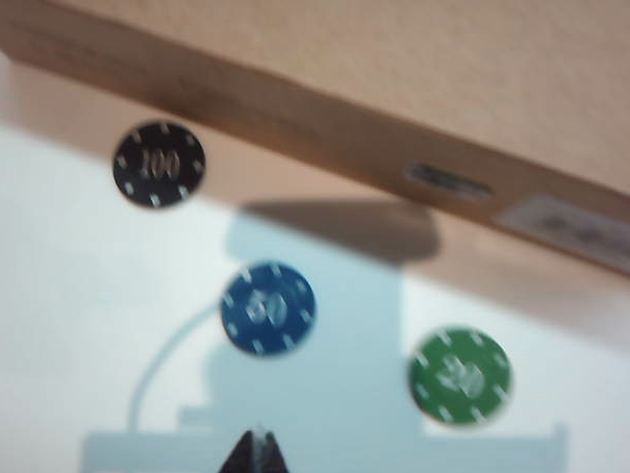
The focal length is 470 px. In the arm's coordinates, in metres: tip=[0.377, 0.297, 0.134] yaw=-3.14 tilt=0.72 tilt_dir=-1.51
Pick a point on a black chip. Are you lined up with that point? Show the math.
Black chip: at (158, 158)
Where the gripper would land, going straight down: (294, 382)
Offset right in the picture ≈ -0.060 m
Offset up in the picture ≈ 0.091 m
Picture right, in the arm's axes = (cos(yaw), sin(yaw)) = (cos(-3.14), sin(-3.14)) = (-1.000, -0.002)
Picture up, in the arm's axes = (-sin(yaw), cos(yaw)) = (0.002, -1.000)
Move = offset right × picture right + offset up × picture up = -0.060 × (-1.000, -0.002) + 0.091 × (0.002, -1.000) = (0.060, -0.091) m
Target = tip + move = (0.377, 0.297) + (0.060, -0.091) = (0.437, 0.206) m
Distance to move = √(0.060² + (-0.091)²) = 0.109 m
Lined up (within 0.02 m)? 0.109 ≥ 0.02, so no
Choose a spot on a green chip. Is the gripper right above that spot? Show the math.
Green chip: at (459, 369)
Where the gripper would land, going straight down: (294, 382)
Offset right in the picture ≈ 0.064 m
Offset up in the picture ≈ 0.007 m
Picture right, in the arm's axes = (cos(yaw), sin(yaw)) = (cos(-3.14), sin(-3.14)) = (-1.000, -0.002)
Picture up, in the arm's axes = (-sin(yaw), cos(yaw)) = (0.002, -1.000)
Move = offset right × picture right + offset up × picture up = 0.064 × (-1.000, -0.002) + 0.007 × (0.002, -1.000) = (-0.064, -0.007) m
Target = tip + move = (0.377, 0.297) + (-0.064, -0.007) = (0.313, 0.290) m
Distance to move = √((-0.064)² + (-0.007)²) = 0.064 m
Lined up (within 0.02 m)? 0.064 ≥ 0.02, so no
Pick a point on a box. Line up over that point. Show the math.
Box: at (480, 109)
Where the gripper would land, going straight down: (294, 382)
Offset right in the picture ≈ 0.054 m
Offset up in the picture ≈ 0.081 m
Picture right, in the arm's axes = (cos(yaw), sin(yaw)) = (cos(-3.14), sin(-3.14)) = (-1.000, -0.002)
Picture up, in the arm's axes = (-sin(yaw), cos(yaw)) = (0.002, -1.000)
Move = offset right × picture right + offset up × picture up = 0.054 × (-1.000, -0.002) + 0.081 × (0.002, -1.000) = (-0.054, -0.081) m
Target = tip + move = (0.377, 0.297) + (-0.054, -0.081) = (0.323, 0.216) m
Distance to move = √((-0.054)² + (-0.081)²) = 0.097 m
Already lined up (within 0.02 m)? 0.097 ≥ 0.02, so no
